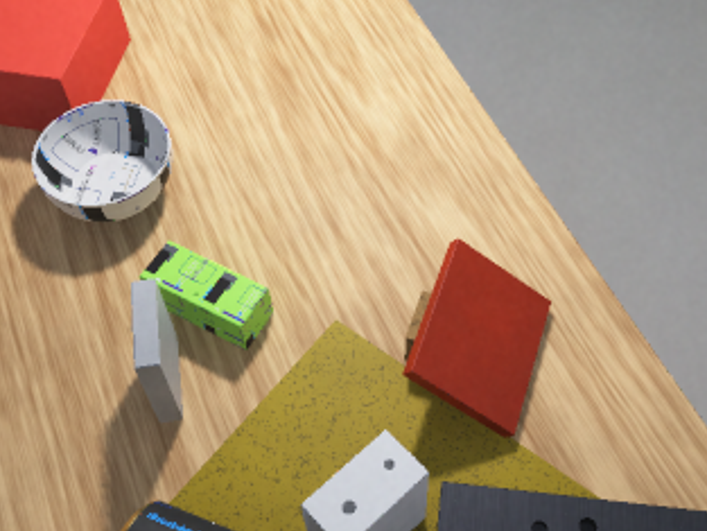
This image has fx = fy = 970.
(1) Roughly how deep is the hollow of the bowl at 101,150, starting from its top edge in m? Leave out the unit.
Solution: 0.04
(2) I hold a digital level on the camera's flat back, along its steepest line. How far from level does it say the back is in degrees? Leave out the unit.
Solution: 33
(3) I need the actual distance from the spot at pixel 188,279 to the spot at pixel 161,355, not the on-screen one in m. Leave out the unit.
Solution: 0.09
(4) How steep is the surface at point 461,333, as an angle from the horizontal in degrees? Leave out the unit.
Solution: 34
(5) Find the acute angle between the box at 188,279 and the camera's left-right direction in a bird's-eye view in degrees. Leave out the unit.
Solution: 30
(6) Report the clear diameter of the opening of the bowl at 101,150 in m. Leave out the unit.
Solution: 0.10
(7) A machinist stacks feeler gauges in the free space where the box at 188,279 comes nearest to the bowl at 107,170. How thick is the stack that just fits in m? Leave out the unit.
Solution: 0.04
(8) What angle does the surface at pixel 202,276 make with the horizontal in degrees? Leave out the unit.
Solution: 0
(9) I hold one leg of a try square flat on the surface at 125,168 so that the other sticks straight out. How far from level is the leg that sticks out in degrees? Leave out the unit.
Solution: 90
